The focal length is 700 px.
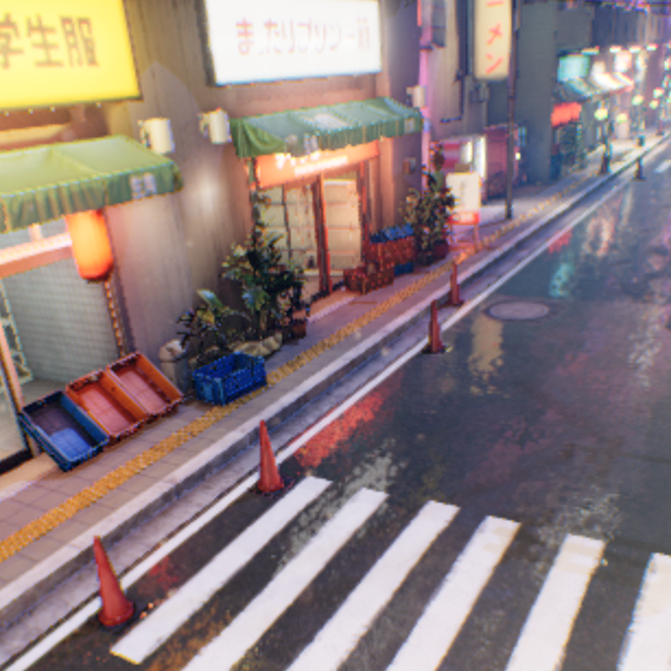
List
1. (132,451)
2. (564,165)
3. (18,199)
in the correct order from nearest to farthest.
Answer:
(18,199) → (132,451) → (564,165)

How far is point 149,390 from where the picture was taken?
9.78 meters

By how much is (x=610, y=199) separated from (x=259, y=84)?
15613 mm

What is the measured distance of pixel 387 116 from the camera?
1429 cm

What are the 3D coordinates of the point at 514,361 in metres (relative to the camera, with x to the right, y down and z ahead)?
(2.77, 0.49, 11.03)

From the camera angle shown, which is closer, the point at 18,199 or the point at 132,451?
the point at 18,199

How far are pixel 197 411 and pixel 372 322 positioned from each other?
432cm

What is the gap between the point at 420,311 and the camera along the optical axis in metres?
13.3

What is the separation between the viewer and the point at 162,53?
33.5 feet

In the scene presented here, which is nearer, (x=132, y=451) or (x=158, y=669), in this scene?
(x=158, y=669)

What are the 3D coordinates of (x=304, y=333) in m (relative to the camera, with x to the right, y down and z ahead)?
(-0.55, 0.05, 12.36)

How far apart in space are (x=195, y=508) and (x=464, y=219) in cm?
1246

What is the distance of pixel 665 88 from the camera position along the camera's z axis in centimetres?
4932

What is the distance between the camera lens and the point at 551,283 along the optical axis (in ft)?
49.5

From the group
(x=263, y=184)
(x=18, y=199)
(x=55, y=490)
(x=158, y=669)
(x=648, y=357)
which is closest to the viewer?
(x=158, y=669)

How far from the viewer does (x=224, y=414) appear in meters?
9.50

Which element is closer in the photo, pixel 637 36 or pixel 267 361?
pixel 267 361

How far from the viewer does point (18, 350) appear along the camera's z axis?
11531mm

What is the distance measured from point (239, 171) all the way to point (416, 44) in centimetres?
671

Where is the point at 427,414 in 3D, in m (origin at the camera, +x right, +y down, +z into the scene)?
(1.23, 1.13, 9.47)

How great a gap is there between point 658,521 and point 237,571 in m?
4.13

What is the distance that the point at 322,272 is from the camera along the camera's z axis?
14.7 meters

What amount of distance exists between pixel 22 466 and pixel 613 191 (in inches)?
884
